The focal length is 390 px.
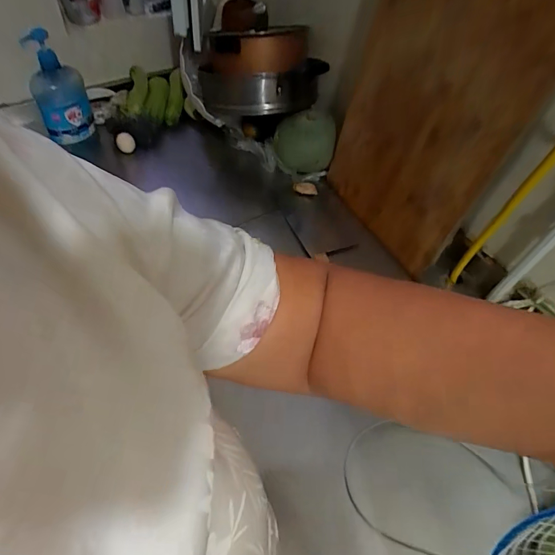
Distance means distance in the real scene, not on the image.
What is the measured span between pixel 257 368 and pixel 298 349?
0.031 metres

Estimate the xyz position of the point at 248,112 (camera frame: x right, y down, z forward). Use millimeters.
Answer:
(-62, -342, 831)

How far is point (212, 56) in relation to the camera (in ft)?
3.038

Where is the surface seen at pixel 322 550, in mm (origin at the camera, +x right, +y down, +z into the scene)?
(58, 354, 500)

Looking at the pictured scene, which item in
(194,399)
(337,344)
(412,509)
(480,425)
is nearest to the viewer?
(194,399)

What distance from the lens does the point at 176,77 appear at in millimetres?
999

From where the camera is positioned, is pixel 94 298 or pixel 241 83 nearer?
pixel 94 298

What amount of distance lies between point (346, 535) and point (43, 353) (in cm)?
52.1

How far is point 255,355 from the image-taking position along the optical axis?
24.0cm

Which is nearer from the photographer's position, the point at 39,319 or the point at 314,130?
the point at 39,319

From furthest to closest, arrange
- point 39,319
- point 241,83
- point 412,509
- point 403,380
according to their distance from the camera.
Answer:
point 241,83
point 412,509
point 403,380
point 39,319

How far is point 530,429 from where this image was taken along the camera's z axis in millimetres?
160

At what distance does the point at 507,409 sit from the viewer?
16.2 cm

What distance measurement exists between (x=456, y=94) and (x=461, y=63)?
0.148 ft

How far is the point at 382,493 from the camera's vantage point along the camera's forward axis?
537mm

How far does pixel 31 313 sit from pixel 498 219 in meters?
0.677

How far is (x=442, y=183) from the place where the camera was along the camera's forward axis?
675 mm

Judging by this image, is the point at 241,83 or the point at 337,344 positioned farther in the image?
the point at 241,83

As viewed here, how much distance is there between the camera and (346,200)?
0.869 meters

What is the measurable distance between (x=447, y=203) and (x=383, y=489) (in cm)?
45.6

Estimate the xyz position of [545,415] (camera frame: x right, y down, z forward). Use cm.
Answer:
(10.1, 5.2, 15.3)

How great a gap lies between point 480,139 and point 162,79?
78.5cm

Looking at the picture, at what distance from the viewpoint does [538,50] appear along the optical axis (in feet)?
1.587
